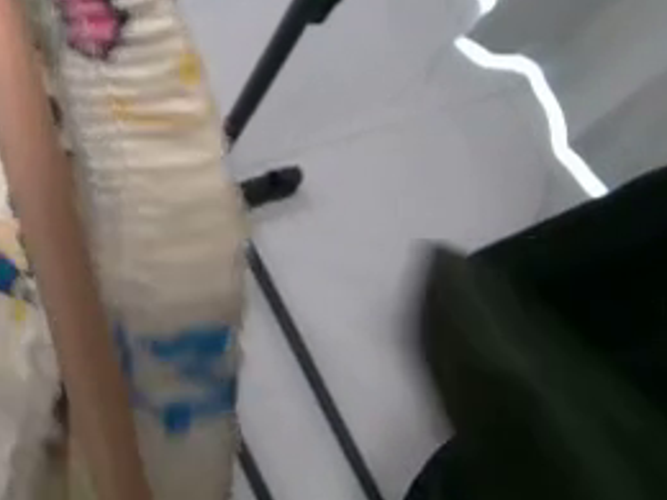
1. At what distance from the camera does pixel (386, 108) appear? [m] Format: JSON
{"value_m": 1.42}
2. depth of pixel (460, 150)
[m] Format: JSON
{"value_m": 1.46}
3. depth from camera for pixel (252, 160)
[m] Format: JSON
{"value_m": 1.27}
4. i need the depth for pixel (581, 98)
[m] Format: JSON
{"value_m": 1.51}
